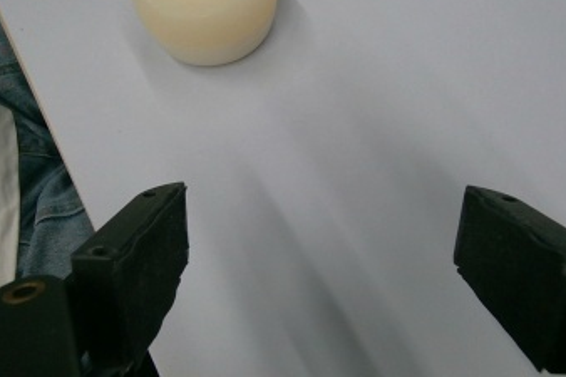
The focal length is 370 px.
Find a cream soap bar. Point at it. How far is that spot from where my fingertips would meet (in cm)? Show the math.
Where the fingertips would meet: pixel (314, 196), depth ≈ 11.2 cm
Cream soap bar: pixel (206, 12), depth ≈ 15.0 cm
Forward = object depth − fingertip depth = 15.0 − 11.2 = 3.8 cm
Right of the fingertips ≈ -4.1 cm
Down from the fingertips ≈ -7.4 cm
Straight-line distance = √(forward² + right² + down²) = √(3.8² + (-4.1)² + (-7.4)²) = 9.3 cm
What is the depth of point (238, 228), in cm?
15.2
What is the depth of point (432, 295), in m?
0.138
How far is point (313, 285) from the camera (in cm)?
14.2
